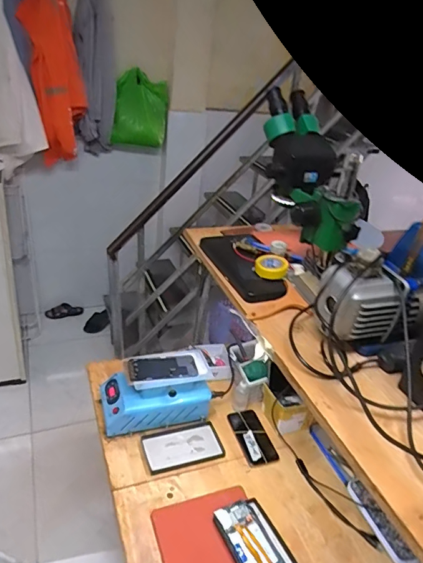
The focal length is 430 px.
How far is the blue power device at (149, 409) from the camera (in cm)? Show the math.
Opposite edges: (102, 407), (211, 391)
Physical span ≈ 26.6 cm
Span in the image = √((211 - 102)² + (407 - 391)²) = 110 px
Distance = focal length × physical span / span in the image = 430 × 26.6 / 110 = 104.0 cm
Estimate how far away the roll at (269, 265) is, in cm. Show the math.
Opposite edges: (253, 267), (289, 267)
Physical span ≈ 7.1 cm
Span in the image = 289 - 253 = 36 px
Distance = focal length × physical span / span in the image = 430 × 7.1 / 36 = 84.8 cm
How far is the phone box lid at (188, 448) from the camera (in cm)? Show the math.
Opposite edges: (144, 456), (219, 438)
Physical span ≈ 17.6 cm
Span in the image = √((219 - 144)² + (456 - 438)²) = 77 px
Distance = focal length × physical span / span in the image = 430 × 17.6 / 77 = 98.3 cm
